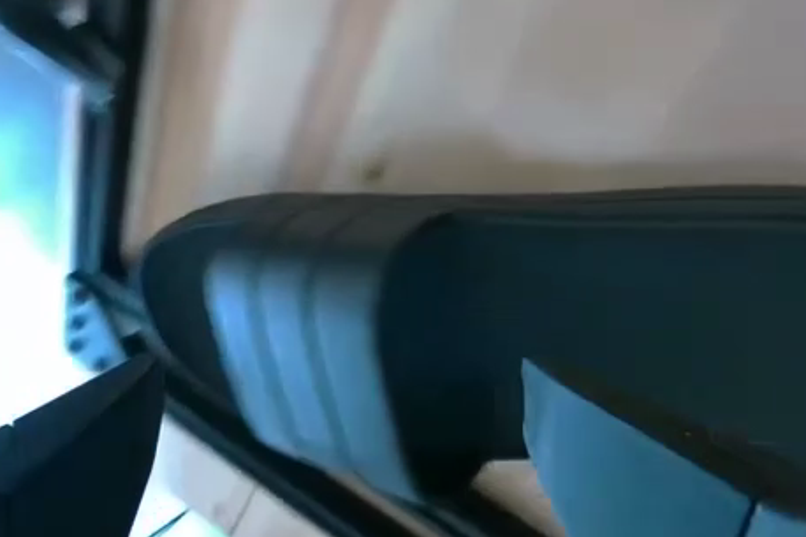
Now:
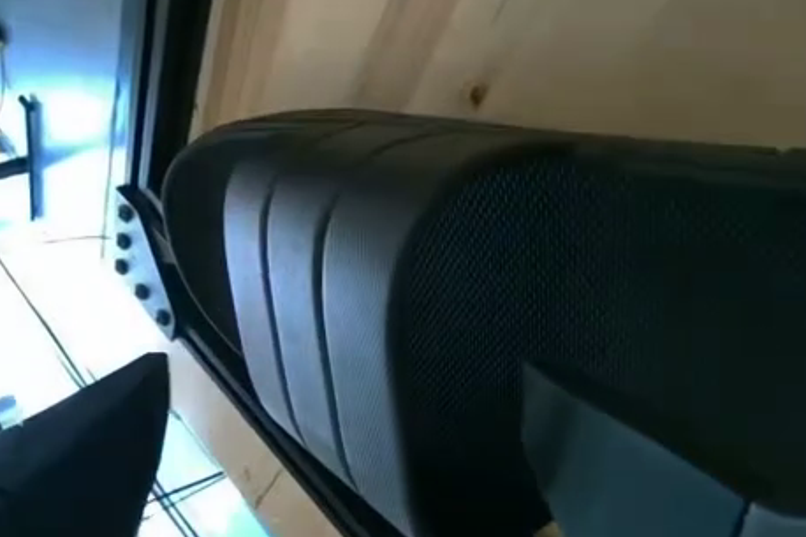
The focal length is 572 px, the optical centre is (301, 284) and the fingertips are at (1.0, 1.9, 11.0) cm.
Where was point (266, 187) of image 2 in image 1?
[245, 266]
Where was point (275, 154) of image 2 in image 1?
[244, 240]
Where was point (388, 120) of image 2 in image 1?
[328, 203]
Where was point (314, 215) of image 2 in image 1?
[297, 286]
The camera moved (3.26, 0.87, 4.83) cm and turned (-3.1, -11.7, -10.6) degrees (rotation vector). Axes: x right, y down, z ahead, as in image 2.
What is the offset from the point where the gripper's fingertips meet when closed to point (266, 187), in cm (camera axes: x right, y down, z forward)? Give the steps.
In image 1: (245, 266)
Lens distortion: small
Without the rotation = (245, 266) rotated by (3.1, 11.7, 10.6) degrees = (369, 236)
Shift in x = 369 - 266 = 103 px
Pixels from centre = 369 - 301 = 68 px
Depth = (focal length · move right - pixels from centre · move ahead) / shift = (572 · 3.26 - 68 · 4.83) / 103 = (1864.72 - 328.44) / 103 = 1536.28 / 103 = 14.9 cm
Right of the camera = (x - centre x) · depth / focal length = (266 - 301) · 14.9 / 572 = -0.9 cm
Down from the camera = (y - centre y) · depth / focal length = (187 - 284) · 14.9 / 572 = -2.5 cm
From the fingertips = (right, down, depth) - fingertips = (-0.9, -2.5, 14.9) - (1.0, 1.9, 11.0) = (-1.9, -4.4, 3.9) cm
Would closing now pinch that exact spot? no
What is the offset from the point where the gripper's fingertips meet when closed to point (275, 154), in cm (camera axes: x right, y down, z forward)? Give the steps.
In image 1: (244, 240)
Lens distortion: small
Without the rotation = (244, 240) rotated by (3.1, 11.7, 10.6) degrees = (373, 210)
Shift in x = 373 - 275 = 98 px
Pixels from centre = 373 - 301 = 72 px
Depth = (focal length · move right - pixels from centre · move ahead) / shift = (572 · 3.26 - 72 · 4.83) / 98 = (1864.72 - 347.76) / 98 = 1516.96 / 98 = 15.5 cm
Right of the camera = (x - centre x) · depth / focal length = (275 - 301) · 15.5 / 572 = -0.7 cm
Down from the camera = (y - centre y) · depth / focal length = (154 - 284) · 15.5 / 572 = -3.5 cm
From the fingertips = (right, down, depth) - fingertips = (-0.7, -3.5, 15.5) - (1.0, 1.9, 11.0) = (-1.7, -5.4, 4.5) cm
Would closing now pinch that exact spot? no
